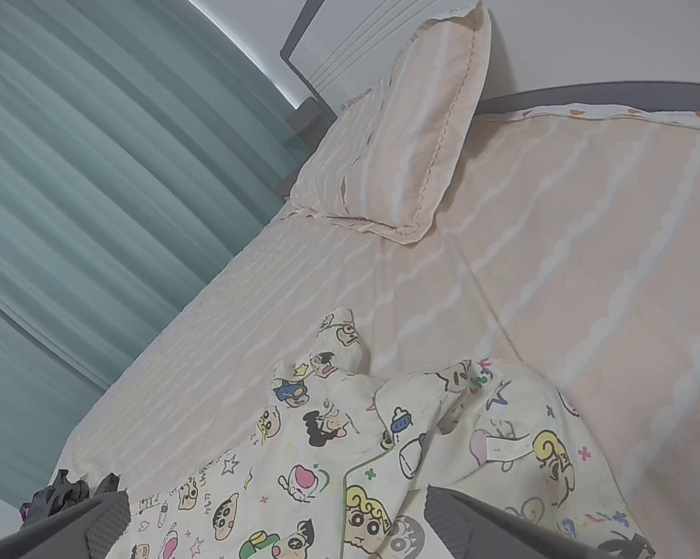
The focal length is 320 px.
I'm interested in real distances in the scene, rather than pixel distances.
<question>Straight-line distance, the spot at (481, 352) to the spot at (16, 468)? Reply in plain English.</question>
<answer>Estimated: 272.5 centimetres.</answer>
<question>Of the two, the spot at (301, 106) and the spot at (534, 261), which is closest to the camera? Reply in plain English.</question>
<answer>It's the spot at (534, 261).</answer>
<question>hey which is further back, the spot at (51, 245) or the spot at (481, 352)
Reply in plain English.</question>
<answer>My answer is the spot at (51, 245).</answer>
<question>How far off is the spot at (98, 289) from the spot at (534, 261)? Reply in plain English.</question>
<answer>Just about 166.1 centimetres.</answer>
